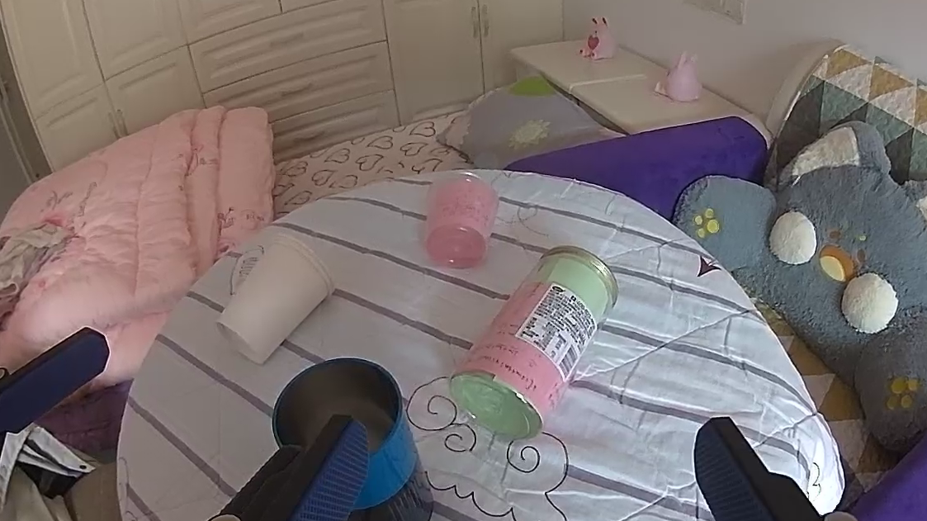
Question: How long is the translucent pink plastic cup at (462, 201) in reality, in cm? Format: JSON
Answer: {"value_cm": 8.5}

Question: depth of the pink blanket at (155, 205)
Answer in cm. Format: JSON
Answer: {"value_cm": 90.0}

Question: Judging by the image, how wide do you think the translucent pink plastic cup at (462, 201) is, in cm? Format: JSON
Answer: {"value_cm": 5.8}

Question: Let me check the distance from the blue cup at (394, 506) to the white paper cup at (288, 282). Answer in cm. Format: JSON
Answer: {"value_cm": 21.8}

